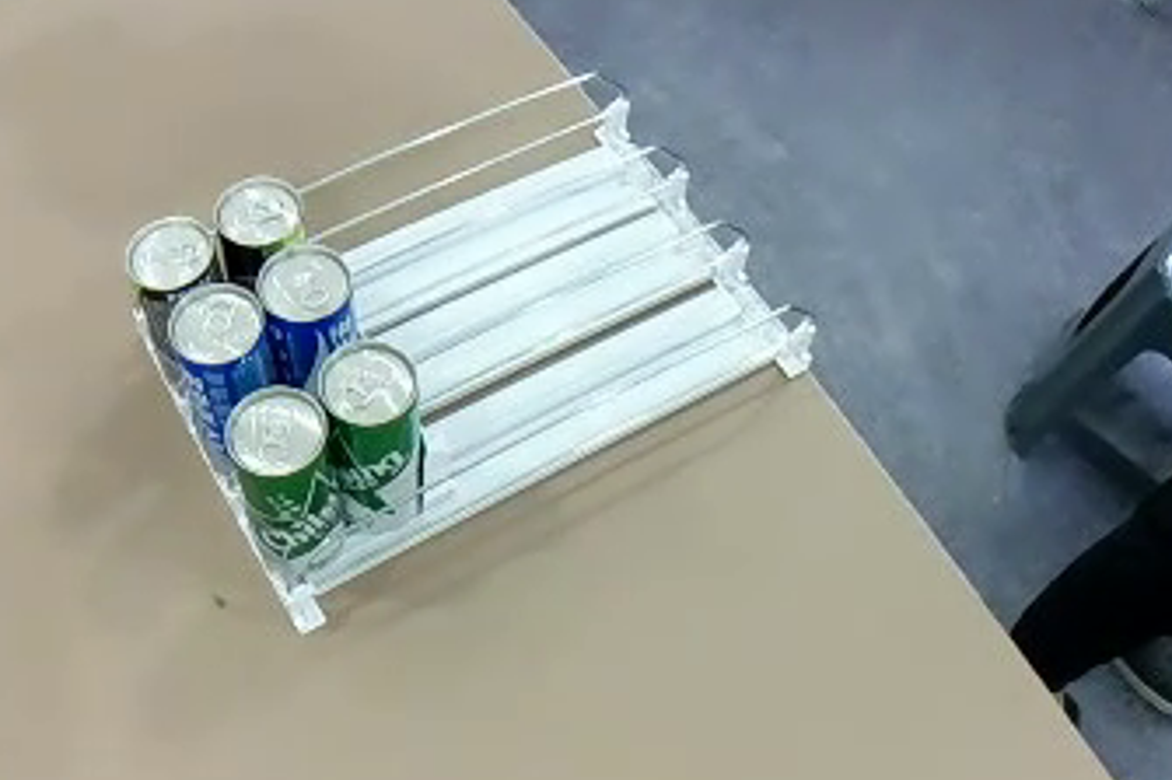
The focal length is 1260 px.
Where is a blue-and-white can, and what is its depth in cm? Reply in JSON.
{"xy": [306, 278], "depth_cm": 65.8}
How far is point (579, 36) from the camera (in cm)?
213.4
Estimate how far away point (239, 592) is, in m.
0.728
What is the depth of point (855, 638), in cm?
76.1
